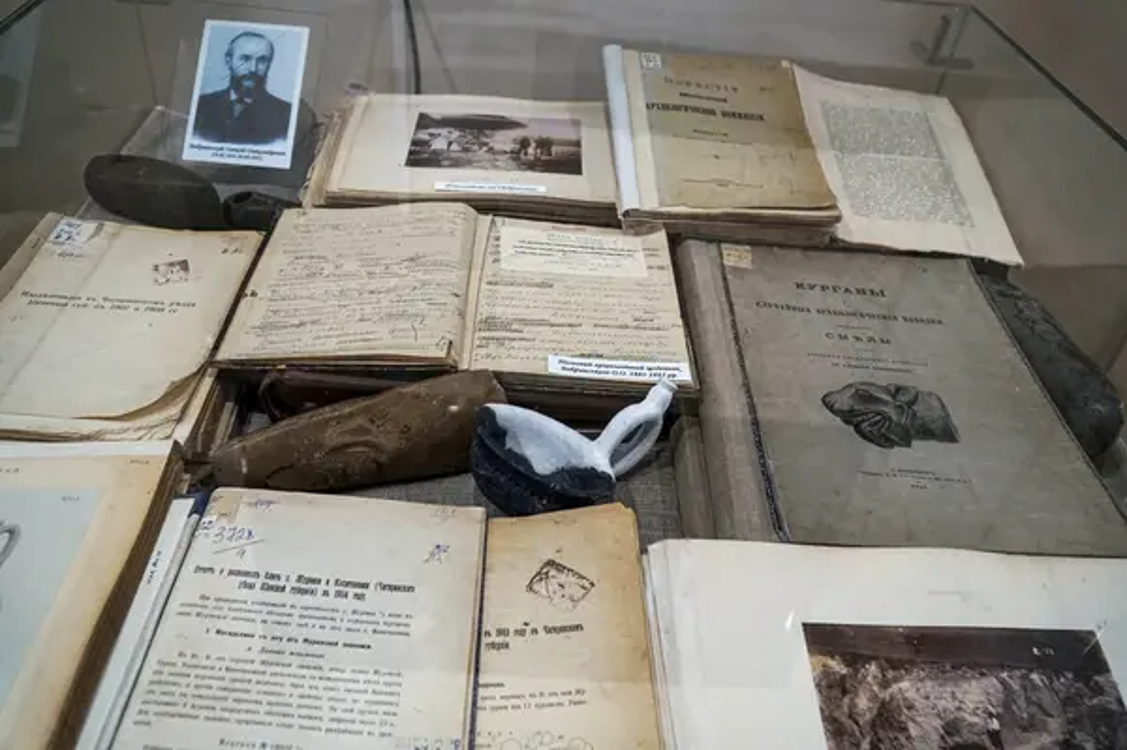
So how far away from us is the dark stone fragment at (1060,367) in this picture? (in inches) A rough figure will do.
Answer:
42 inches.
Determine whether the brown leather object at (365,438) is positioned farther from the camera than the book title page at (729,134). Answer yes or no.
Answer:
No.
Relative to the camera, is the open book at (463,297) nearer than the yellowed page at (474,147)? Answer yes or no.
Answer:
Yes.
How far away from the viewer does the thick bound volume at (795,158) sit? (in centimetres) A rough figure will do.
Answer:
119 centimetres.
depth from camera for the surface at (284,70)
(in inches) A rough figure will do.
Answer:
46 inches.
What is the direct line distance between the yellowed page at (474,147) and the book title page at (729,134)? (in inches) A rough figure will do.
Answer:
9 inches.
